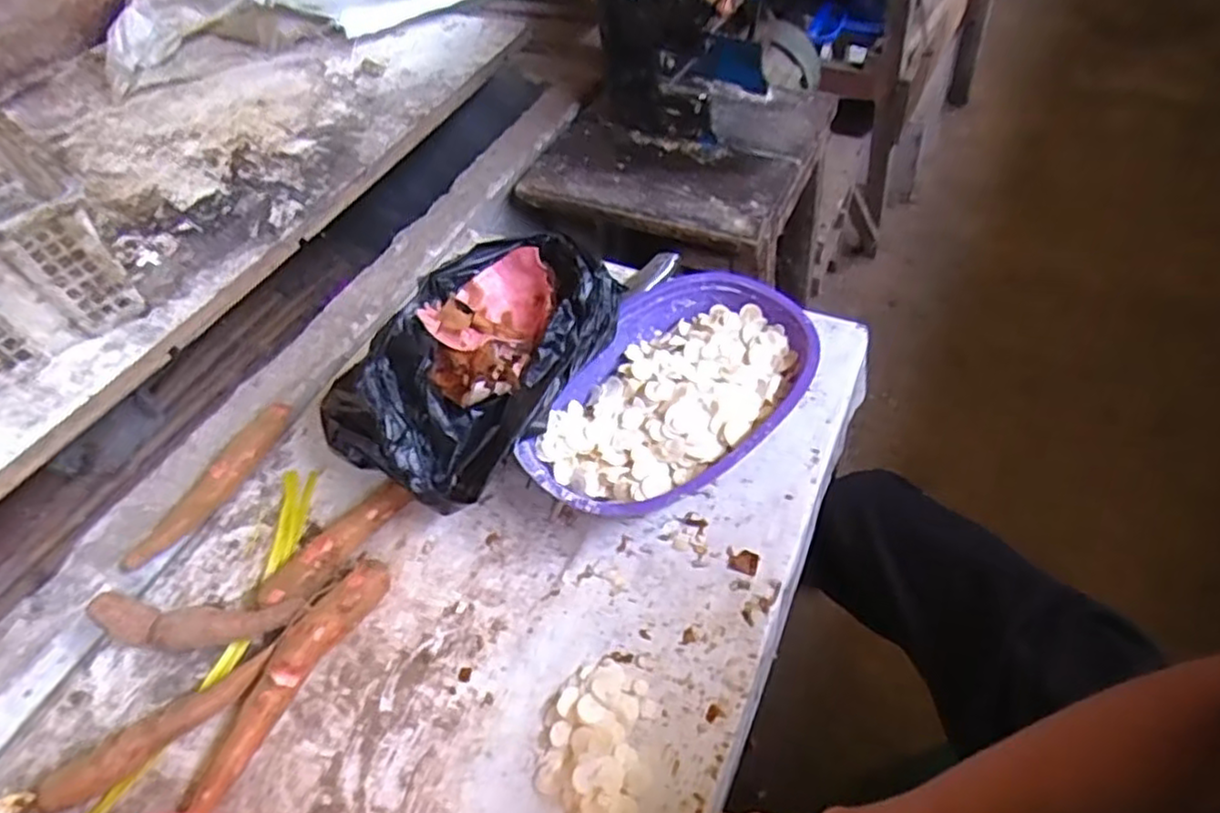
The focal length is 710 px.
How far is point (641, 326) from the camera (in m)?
0.652
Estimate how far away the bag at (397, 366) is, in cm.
68.9
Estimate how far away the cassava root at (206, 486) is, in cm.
71.1
